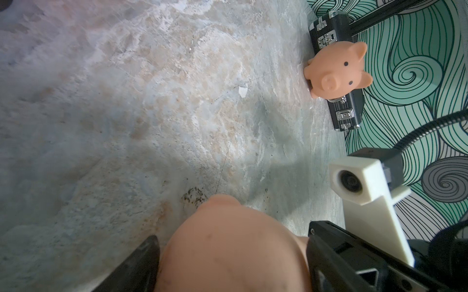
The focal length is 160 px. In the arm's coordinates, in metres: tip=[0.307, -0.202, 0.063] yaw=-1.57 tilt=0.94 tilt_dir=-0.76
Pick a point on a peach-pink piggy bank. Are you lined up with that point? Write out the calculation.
Peach-pink piggy bank: pixel (335, 73)
Spot straight below the gripper: (183, 222)
Error right in the image ≈ 0.293 m
Error up in the image ≈ 0.227 m
Image right, in the arm's axes = (cos(yaw), sin(yaw)) = (cos(-1.57), sin(-1.57)) = (0.001, -1.000)
Image up, in the arm's axes = (-sin(yaw), cos(yaw)) = (1.000, 0.001)
Move = error right × image right + error up × image up = 0.293 × (0.001, -1.000) + 0.227 × (1.000, 0.001) = (0.227, -0.293) m
Goal = tip + move = (0.307, -0.202) + (0.227, -0.293) = (0.534, -0.495) m
Distance to move = √(0.227² + (-0.293)²) = 0.371 m
Lined up (within 0.02 m)? 0.371 ≥ 0.02, so no
